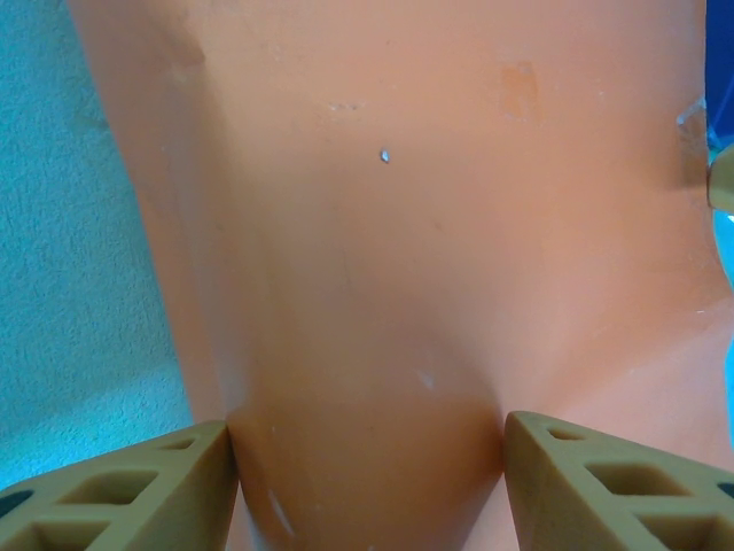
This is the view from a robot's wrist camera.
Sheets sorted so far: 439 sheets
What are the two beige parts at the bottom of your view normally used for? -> Gripping and holding objects
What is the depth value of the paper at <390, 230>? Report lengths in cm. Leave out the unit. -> 7.5
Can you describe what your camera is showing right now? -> A creased, glossy orange sheet fills most of my view, with a textured blue surface on the left and my two beige gripper fingers at the bottom.
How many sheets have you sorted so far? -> I have sorted 439 sheets so far.
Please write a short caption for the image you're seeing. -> A robot gripper reaches over a shiny, creased sheet.
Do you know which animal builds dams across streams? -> Beavers build dams across streams.
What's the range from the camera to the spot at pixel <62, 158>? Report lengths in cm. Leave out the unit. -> 10.5
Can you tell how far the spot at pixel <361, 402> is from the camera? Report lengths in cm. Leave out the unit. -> 7.3
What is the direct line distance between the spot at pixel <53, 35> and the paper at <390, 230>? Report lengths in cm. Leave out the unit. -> 9.5
